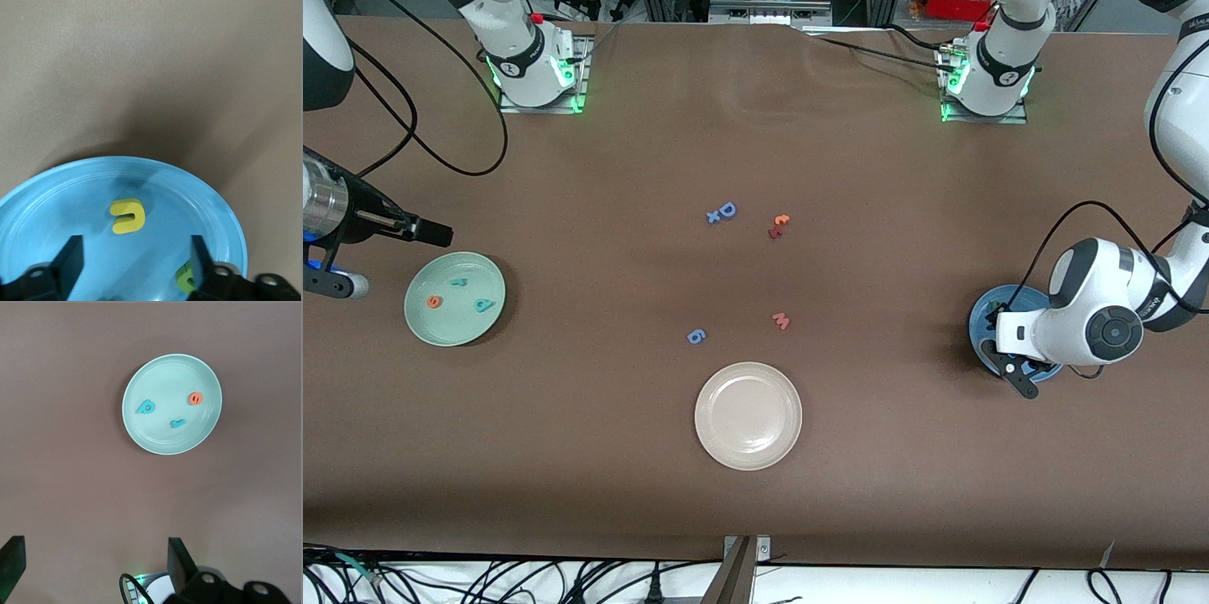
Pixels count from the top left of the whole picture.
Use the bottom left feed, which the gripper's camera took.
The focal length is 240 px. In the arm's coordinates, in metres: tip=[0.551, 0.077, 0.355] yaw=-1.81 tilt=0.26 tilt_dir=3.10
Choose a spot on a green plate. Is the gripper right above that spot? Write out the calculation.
Green plate: pixel (135, 422)
Where the gripper would land: (98, 420)
Offset right in the image ≈ 0.076 m
Offset up in the image ≈ -0.005 m
Image right, in the arm's axes = (cos(yaw), sin(yaw)) = (cos(-1.81), sin(-1.81)) = (-0.237, -0.972)
Image up, in the arm's axes = (-sin(yaw), cos(yaw)) = (0.972, -0.237)
Move = offset right × image right + offset up × image up = 0.076 × (-0.237, -0.972) + (-0.005) × (0.972, -0.237) = (-0.023, -0.073) m
New position = tip + move = (0.551, 0.077) + (-0.023, -0.073) = (0.528, 0.004) m
Length of the move = √((-0.023)² + (-0.073)²) = 0.077 m
Lined up (within 0.02 m)? 0.077 ≥ 0.02, so no
